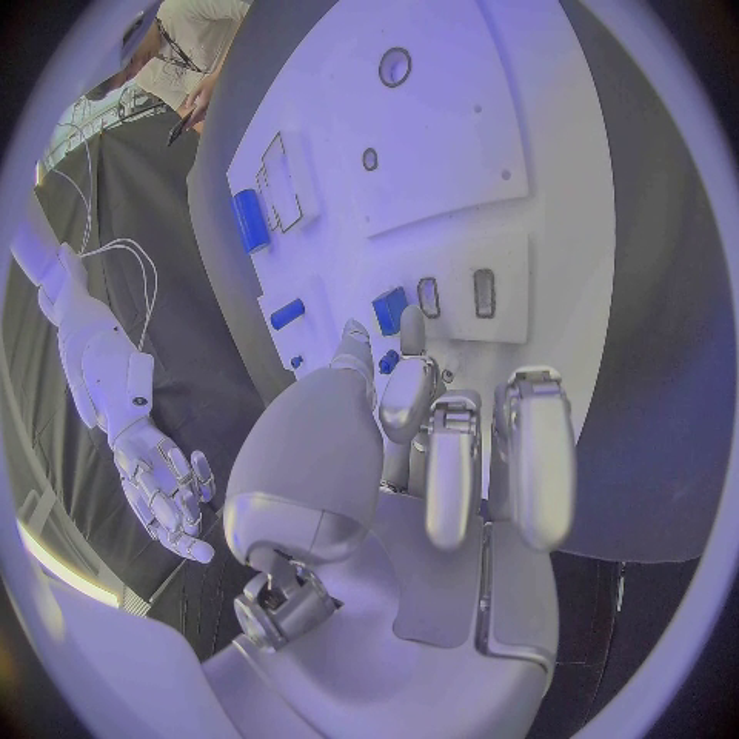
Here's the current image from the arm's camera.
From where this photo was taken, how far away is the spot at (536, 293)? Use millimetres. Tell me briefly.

In camera coordinates, the spot at (536, 293) has a depth of 96 millimetres.

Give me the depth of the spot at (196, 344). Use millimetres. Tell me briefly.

From the viewpoint of this photo, the spot at (196, 344) is 832 millimetres away.

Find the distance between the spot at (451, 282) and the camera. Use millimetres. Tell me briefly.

Looking through the camera, the spot at (451, 282) is about 121 millimetres away.

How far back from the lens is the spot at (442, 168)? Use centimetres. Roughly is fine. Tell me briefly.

The depth of the spot at (442, 168) is 9 centimetres.

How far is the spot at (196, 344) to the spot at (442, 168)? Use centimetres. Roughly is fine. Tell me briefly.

Going straight from the spot at (196, 344) to the spot at (442, 168) covers 120 centimetres.

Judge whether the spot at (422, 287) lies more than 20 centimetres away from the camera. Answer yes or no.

No.

